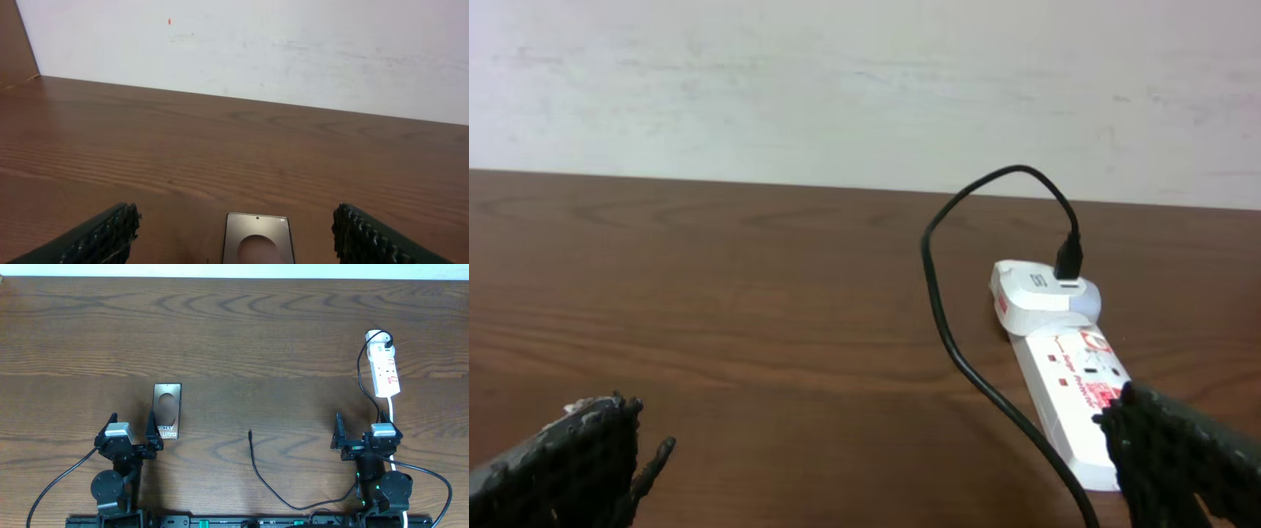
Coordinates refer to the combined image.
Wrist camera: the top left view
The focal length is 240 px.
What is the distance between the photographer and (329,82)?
0.59 metres

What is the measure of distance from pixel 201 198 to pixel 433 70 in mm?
625

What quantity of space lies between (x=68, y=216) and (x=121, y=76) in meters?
0.42

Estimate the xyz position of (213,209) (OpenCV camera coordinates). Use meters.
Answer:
(-0.030, 0.098, 0.304)

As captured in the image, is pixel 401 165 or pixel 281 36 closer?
pixel 401 165

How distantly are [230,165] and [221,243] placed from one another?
136mm

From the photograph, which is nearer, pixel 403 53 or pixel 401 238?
pixel 401 238

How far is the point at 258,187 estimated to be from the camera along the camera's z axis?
1.130 ft

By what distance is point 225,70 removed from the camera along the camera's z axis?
0.58m

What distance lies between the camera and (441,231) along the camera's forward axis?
1.015ft

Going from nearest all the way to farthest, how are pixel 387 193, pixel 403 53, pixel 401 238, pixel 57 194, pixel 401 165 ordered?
pixel 401 238
pixel 57 194
pixel 387 193
pixel 401 165
pixel 403 53

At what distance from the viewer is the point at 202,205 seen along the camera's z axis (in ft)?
1.01

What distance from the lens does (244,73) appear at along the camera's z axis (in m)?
0.58

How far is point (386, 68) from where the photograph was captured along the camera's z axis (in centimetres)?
56.8

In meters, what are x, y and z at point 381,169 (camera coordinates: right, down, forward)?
(0.255, 0.065, 0.415)

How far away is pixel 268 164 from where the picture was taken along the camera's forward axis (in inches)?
15.44

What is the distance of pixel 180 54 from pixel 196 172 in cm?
33.0

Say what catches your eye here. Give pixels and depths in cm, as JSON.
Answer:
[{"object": "white wall", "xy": [293, 51], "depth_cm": 55.1}]
